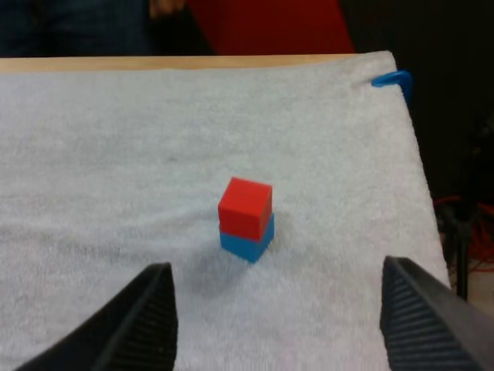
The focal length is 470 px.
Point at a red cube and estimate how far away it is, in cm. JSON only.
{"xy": [244, 208], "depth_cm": 41.8}
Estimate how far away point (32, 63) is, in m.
0.73
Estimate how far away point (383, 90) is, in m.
0.65
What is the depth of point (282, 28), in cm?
101.0
